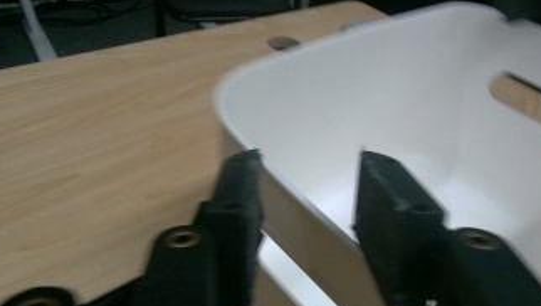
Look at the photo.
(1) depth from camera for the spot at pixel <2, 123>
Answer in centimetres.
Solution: 34.2 centimetres
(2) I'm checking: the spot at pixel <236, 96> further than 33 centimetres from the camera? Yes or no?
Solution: no
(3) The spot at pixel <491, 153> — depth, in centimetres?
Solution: 29.5 centimetres
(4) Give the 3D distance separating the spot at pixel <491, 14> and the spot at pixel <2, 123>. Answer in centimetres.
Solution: 42.3 centimetres
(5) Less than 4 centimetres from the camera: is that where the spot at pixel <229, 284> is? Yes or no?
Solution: no
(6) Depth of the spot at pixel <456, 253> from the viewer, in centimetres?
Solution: 6.3 centimetres
